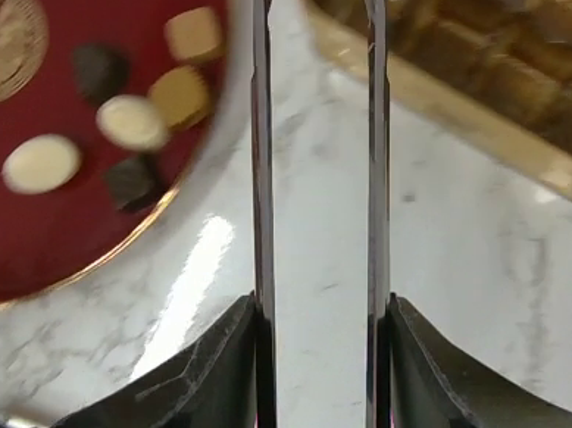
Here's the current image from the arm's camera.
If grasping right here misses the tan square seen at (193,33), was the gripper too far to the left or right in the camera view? Right
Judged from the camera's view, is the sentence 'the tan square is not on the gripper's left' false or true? False
